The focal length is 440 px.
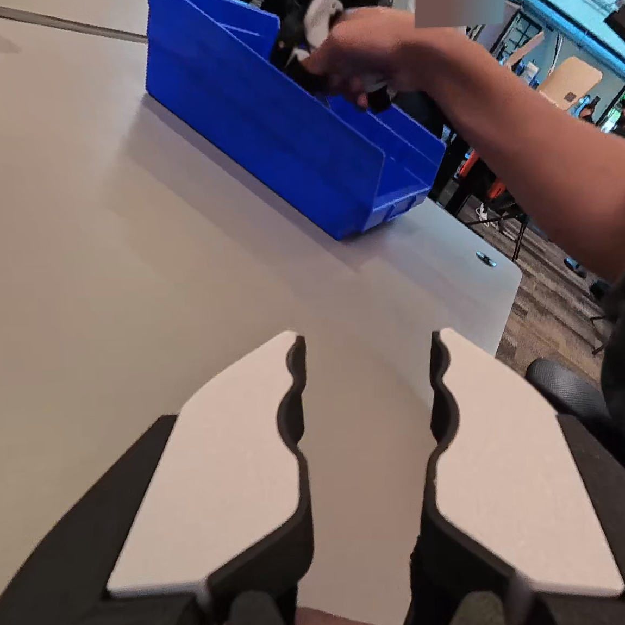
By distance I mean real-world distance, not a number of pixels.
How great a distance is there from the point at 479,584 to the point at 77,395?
0.215 metres

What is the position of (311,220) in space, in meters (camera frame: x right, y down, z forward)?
(0.003, -0.089, 0.477)

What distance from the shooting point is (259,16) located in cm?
60.6

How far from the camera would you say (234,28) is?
1.915 feet

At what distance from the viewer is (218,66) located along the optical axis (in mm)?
462

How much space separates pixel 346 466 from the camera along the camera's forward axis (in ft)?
0.831

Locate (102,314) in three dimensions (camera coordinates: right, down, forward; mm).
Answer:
(-116, 6, 271)

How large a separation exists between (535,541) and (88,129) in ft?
1.498

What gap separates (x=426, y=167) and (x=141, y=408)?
487 millimetres

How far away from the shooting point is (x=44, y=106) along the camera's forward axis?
1.368 feet

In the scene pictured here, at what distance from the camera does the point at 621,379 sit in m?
0.336

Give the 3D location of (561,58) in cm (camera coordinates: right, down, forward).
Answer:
(284.6, -279.5, 500.0)

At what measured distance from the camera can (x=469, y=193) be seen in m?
2.852

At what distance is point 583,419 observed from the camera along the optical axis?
0.404m

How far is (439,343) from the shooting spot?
113mm

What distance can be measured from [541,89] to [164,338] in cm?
277.4
